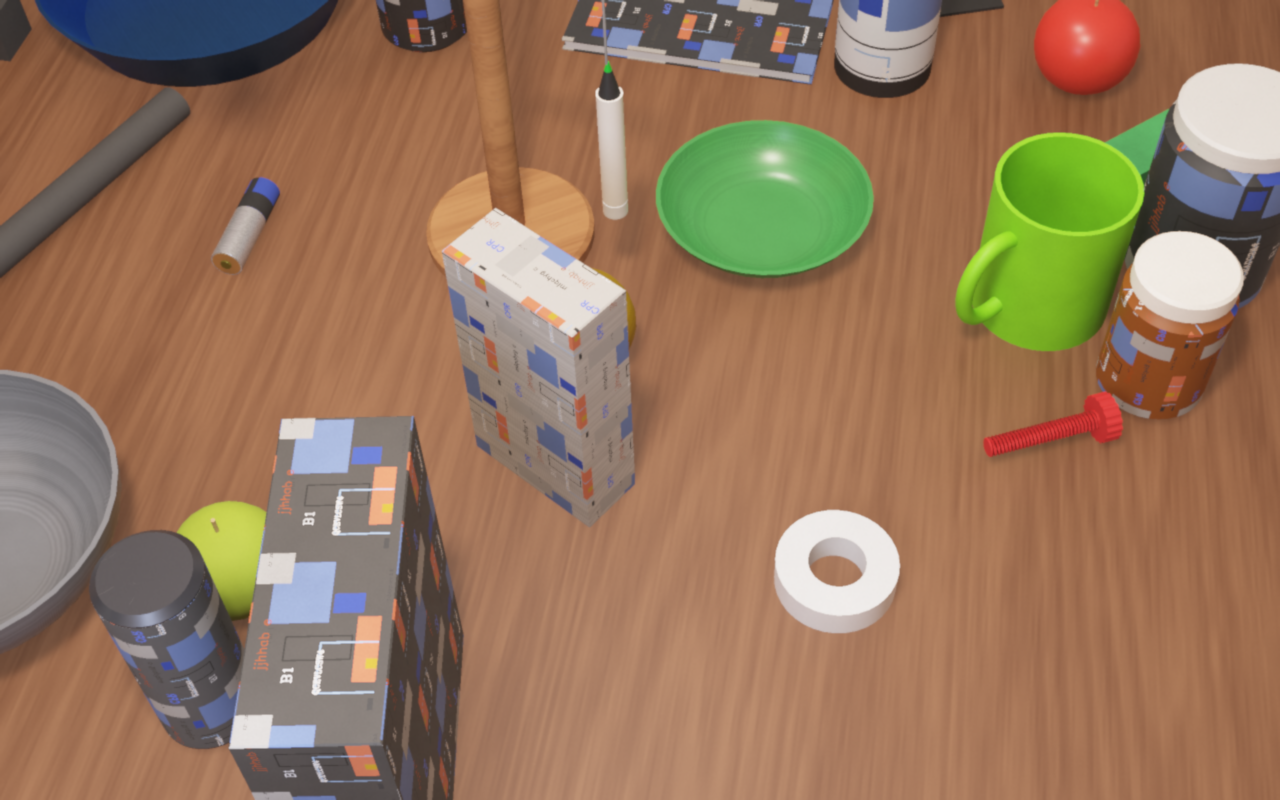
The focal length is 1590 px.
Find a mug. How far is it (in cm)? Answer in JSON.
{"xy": [1043, 264], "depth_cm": 92.1}
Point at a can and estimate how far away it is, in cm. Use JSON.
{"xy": [172, 633], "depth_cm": 73.7}
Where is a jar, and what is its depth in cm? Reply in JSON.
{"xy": [1219, 169], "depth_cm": 90.1}
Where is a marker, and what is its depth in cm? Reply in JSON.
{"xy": [612, 145], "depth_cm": 90.8}
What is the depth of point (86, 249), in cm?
105.2
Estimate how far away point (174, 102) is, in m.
1.105
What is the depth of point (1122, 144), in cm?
105.2
